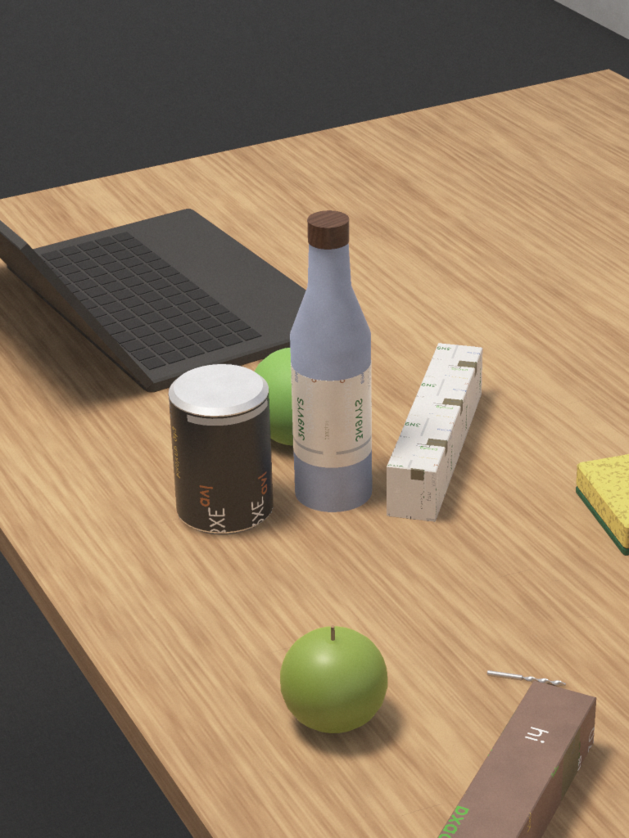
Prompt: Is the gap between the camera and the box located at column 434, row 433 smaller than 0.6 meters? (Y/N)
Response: N.

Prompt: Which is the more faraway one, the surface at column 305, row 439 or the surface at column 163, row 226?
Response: The surface at column 163, row 226.

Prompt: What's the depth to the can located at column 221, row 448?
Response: 1.39 meters.

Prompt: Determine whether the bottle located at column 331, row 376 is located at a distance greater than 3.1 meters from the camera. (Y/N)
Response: N.

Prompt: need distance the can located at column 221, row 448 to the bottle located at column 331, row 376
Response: 0.10 meters.

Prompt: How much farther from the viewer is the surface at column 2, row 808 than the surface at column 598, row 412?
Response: 0.94 meters.

